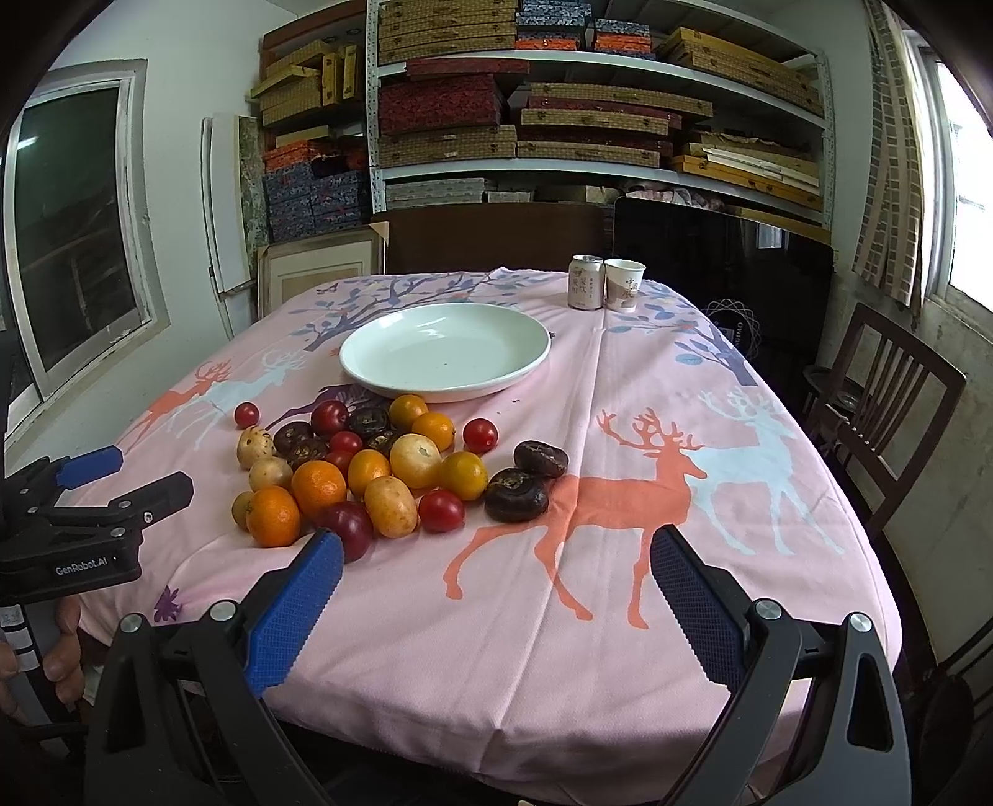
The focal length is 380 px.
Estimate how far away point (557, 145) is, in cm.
110.9
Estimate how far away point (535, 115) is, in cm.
103.6
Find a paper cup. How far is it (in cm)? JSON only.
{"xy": [625, 275], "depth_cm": 58.4}
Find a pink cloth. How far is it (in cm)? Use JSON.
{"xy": [577, 692], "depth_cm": 15.4}
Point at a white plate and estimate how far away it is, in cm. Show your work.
Pixel: (450, 351)
Opposite edges: (339, 357), (549, 348)
Size in pixels = sqrt((549 - 339)**2 + (357 - 348)**2) = 210 px
True size ~ 24.9 cm
Distance = focal length * true size / size in pixels = 380 * 24.9 / 210 = 45.1 cm
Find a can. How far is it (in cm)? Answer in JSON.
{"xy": [588, 267], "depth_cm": 59.9}
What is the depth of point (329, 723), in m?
0.143
